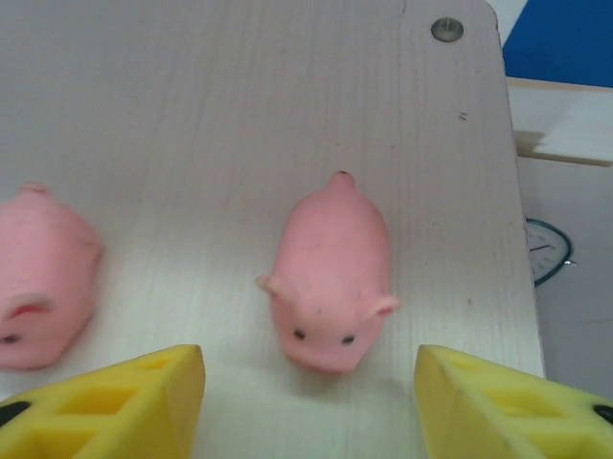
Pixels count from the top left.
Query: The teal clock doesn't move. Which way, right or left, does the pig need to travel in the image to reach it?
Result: Right
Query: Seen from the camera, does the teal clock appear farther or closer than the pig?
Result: Farther
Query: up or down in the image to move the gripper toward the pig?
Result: Up
